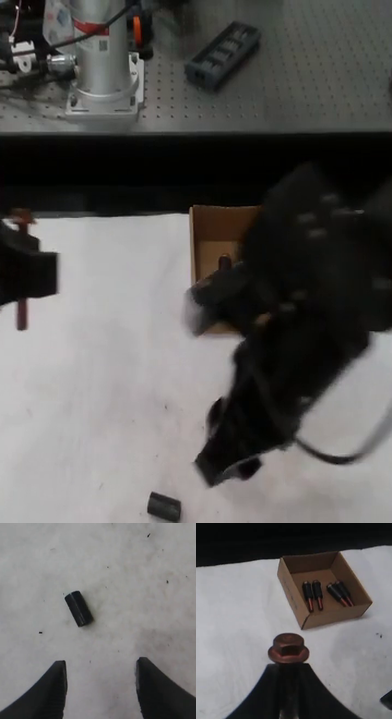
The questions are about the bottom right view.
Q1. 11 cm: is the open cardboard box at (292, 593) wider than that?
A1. Yes

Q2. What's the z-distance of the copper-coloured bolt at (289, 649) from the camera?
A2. 10.1 cm

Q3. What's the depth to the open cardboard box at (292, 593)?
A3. 42.6 cm

